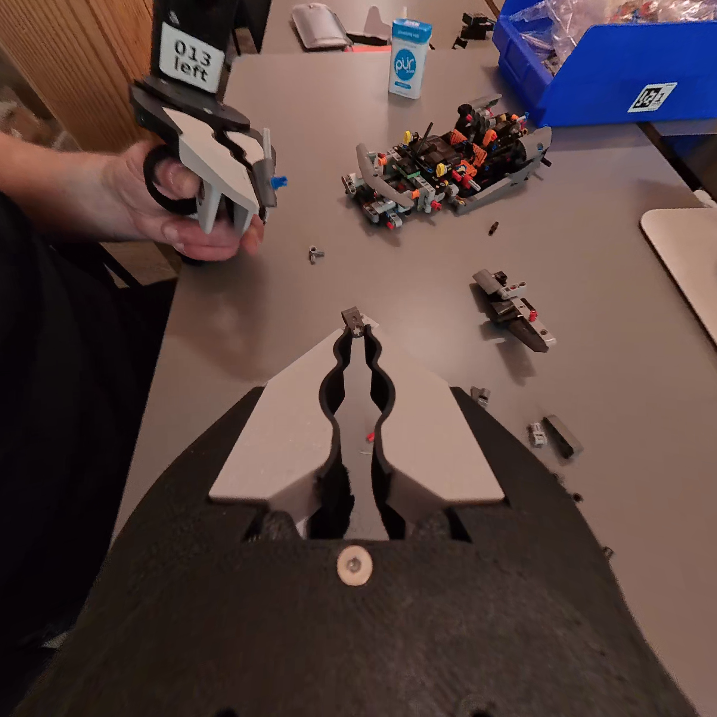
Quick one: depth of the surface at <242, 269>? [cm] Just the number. 30.4
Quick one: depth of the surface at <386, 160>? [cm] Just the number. 33.9
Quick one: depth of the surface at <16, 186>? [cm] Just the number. 26.7
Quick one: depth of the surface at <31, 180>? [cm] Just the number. 26.5
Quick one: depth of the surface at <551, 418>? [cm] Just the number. 22.8
